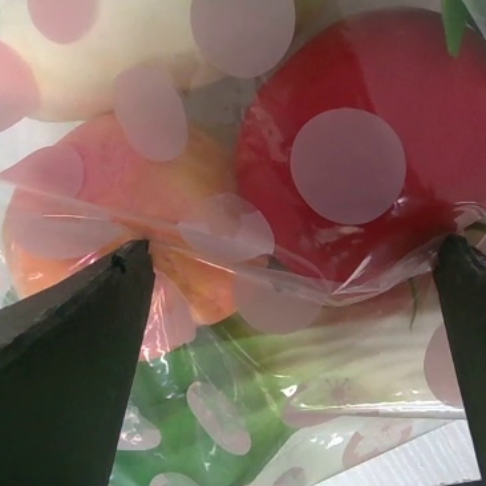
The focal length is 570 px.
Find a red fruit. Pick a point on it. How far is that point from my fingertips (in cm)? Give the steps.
Where the fingertips would meet: at (289, 243), depth ≈ 14.9 cm
Red fruit: at (379, 69), depth ≈ 13.5 cm
Forward = object depth - fingertip depth = 13.5 - 14.9 = -1.4 cm
Right of the fingertips ≈ 2.1 cm
Down from the fingertips ≈ -4.3 cm
Distance = sqrt(forward^2 + right^2 + down^2) = sqrt((-1.4)^2 + 2.1^2 + (-4.3)^2) = 5.0 cm
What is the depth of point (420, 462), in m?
0.259
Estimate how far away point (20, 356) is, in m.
0.079
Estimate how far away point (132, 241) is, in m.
0.142
